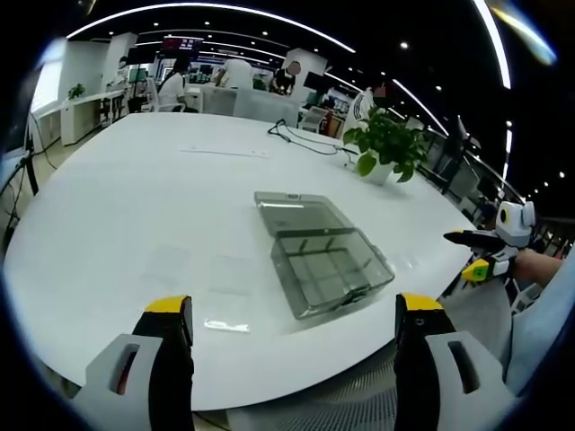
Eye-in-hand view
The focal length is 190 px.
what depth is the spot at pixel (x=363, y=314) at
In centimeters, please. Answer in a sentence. It's about 23.3 centimeters away.
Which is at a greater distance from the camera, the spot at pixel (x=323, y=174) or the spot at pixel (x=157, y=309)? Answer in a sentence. That would be the spot at pixel (x=323, y=174).
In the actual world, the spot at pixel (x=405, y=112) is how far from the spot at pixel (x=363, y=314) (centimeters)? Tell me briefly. 579.4 centimeters or so.
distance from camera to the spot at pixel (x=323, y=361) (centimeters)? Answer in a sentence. I'd estimate 16.6 centimeters.
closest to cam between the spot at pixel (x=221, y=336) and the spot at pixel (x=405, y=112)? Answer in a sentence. The nearer one is the spot at pixel (x=221, y=336).
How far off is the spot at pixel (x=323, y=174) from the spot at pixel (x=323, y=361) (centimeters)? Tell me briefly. Estimated: 54.2 centimeters.
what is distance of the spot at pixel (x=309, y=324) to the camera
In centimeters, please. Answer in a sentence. I'd estimate 20.4 centimeters.
